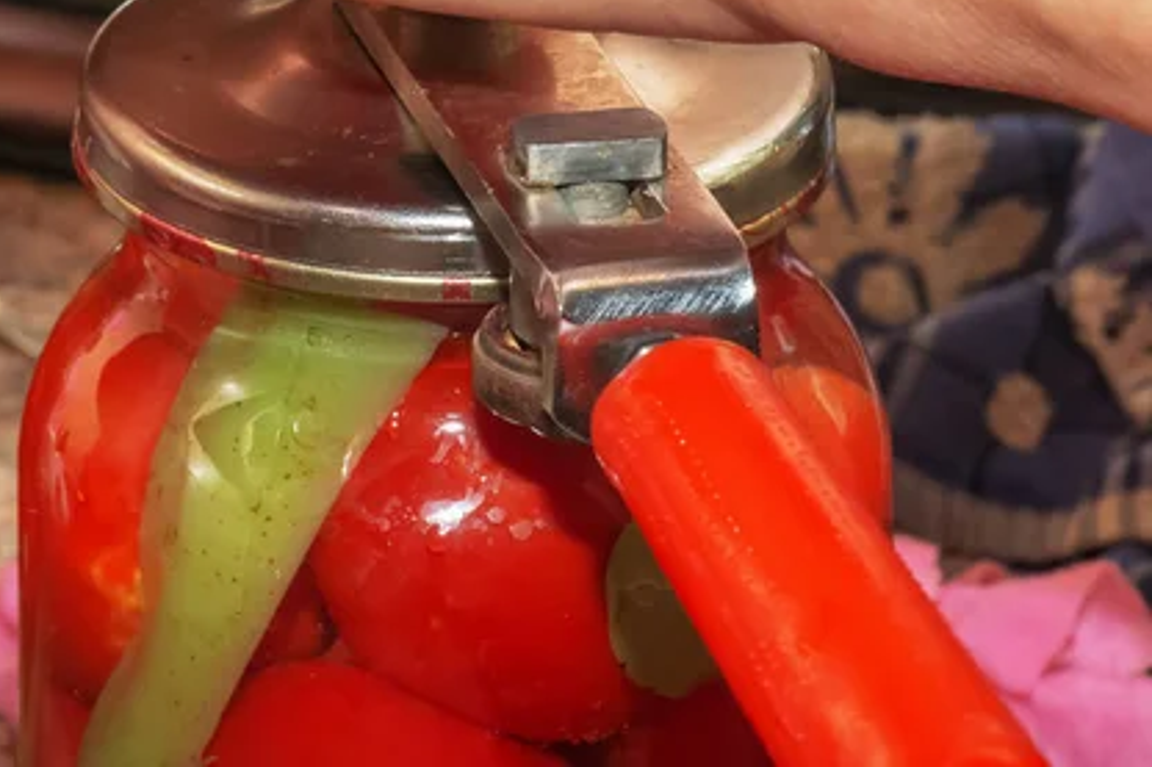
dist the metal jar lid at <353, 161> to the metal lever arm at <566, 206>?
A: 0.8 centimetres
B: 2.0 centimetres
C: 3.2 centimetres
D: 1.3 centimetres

C: 3.2 centimetres

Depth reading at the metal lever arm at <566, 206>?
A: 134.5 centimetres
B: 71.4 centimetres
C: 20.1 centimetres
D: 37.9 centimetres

D: 37.9 centimetres

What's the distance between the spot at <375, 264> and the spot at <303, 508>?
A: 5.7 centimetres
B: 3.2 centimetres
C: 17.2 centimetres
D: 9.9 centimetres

B: 3.2 centimetres

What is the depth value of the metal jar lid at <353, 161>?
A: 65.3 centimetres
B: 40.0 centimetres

B: 40.0 centimetres

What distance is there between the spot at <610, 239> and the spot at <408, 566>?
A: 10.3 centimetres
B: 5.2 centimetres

B: 5.2 centimetres

